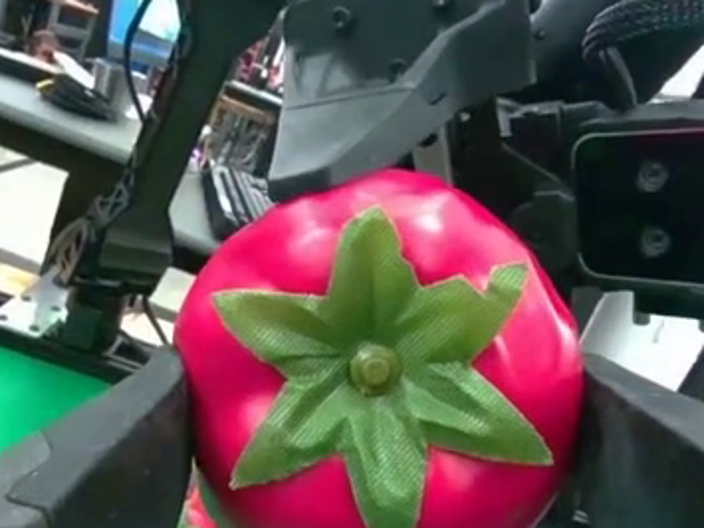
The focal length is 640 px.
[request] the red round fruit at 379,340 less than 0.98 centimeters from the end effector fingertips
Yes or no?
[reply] no
